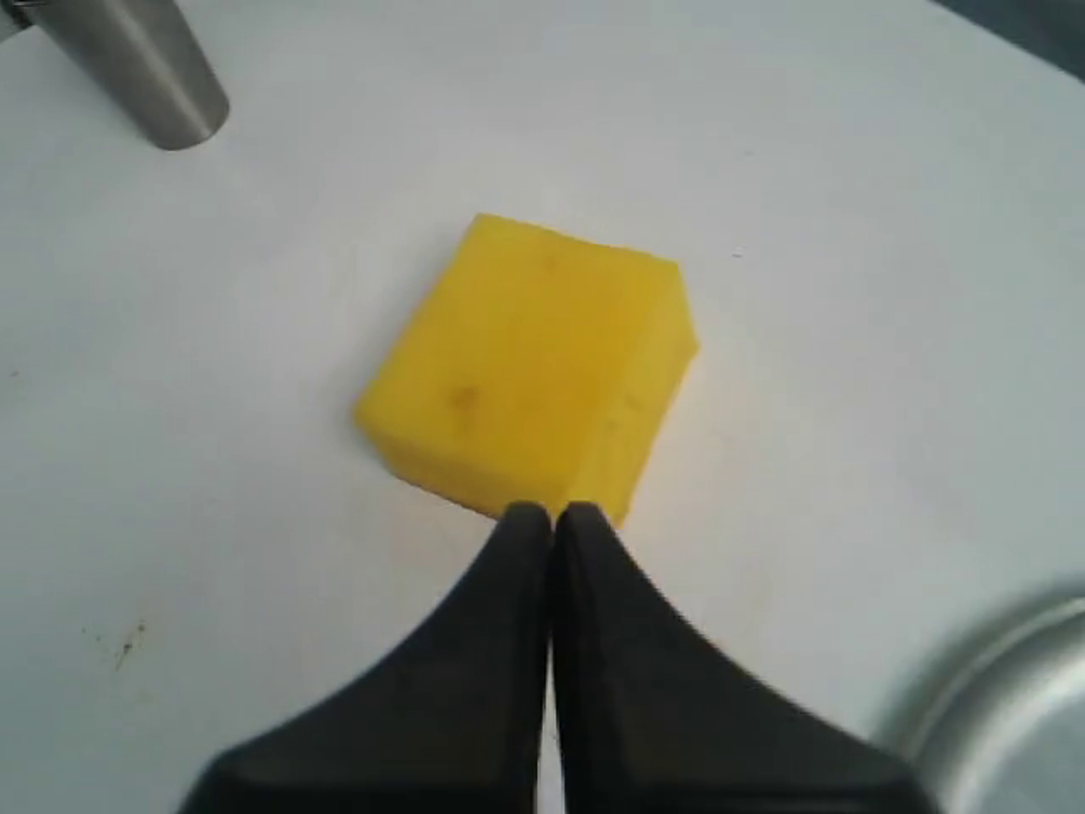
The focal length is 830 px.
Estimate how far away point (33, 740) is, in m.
0.359
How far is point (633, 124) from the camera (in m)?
0.492
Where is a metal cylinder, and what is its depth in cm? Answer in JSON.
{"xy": [146, 66], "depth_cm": 49.9}
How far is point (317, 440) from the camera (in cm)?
41.6
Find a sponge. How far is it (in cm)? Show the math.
Pixel: (526, 367)
Edges: (470, 508), (585, 241)
Span in the image = √((585 - 470)² + (508 - 241)²) = 291 px
Actual span ≈ 12.6 cm
Depth = focal length × actual span / span in the image = 830 × 12.6 / 291 = 35.9 cm
